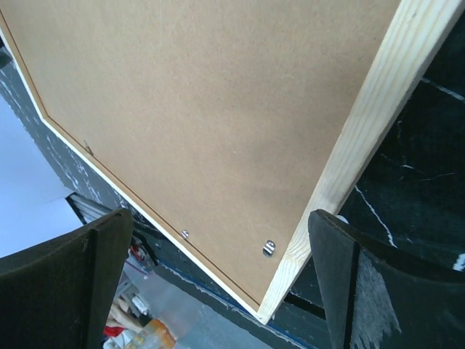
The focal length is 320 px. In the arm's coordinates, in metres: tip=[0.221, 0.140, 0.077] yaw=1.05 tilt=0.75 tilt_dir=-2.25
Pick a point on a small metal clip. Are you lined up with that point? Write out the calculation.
Small metal clip: at (269, 246)
Going straight down, the gripper lands at: (286, 158)
Error right in the image ≈ -0.003 m
Error up in the image ≈ -0.092 m
Image right, in the arm's axes = (cos(yaw), sin(yaw)) = (cos(1.05), sin(1.05)) = (0.498, 0.867)
Image up, in the arm's axes = (-sin(yaw), cos(yaw)) = (-0.867, 0.498)
Move = error right × image right + error up × image up = -0.003 × (0.498, 0.867) + (-0.092) × (-0.867, 0.498) = (0.078, -0.048) m
New position = tip + move = (0.221, 0.140) + (0.078, -0.048) = (0.299, 0.092) m
Length of the move = √(0.078² + (-0.048)²) = 0.092 m
Lined up (within 0.02 m)? 0.092 ≥ 0.02, so no
